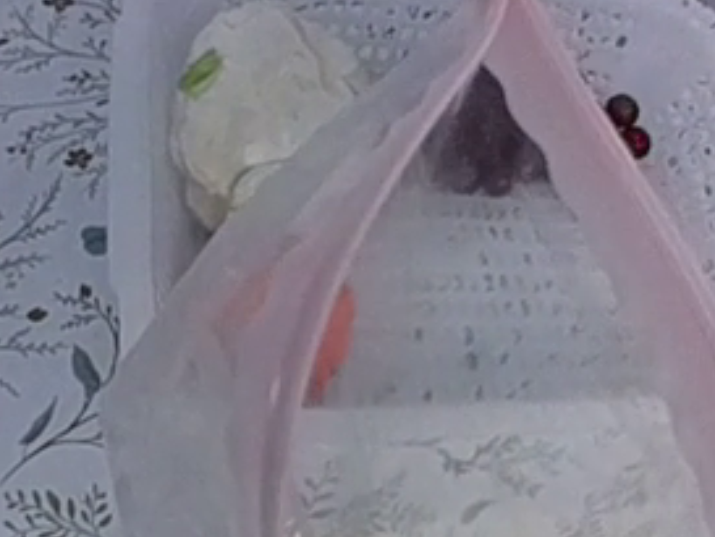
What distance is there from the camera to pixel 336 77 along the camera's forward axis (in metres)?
0.439

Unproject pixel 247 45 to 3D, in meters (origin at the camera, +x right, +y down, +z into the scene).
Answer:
(-0.051, -0.106, 0.413)

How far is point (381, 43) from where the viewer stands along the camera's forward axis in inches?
18.64

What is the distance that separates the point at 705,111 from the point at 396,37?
0.584 feet

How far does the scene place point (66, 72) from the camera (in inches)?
19.81

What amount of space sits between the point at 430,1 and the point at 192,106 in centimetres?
15.1

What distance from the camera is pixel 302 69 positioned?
0.424 meters

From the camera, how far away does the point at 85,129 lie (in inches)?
19.15

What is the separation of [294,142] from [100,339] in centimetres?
13.5

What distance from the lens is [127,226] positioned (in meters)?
0.348

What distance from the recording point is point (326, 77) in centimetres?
43.4

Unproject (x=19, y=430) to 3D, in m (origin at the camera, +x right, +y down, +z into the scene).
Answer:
(-0.159, 0.075, 0.396)

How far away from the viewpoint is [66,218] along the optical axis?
45.6cm

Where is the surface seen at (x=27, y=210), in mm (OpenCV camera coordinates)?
(-175, -32, 453)

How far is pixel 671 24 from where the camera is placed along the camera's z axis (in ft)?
1.639
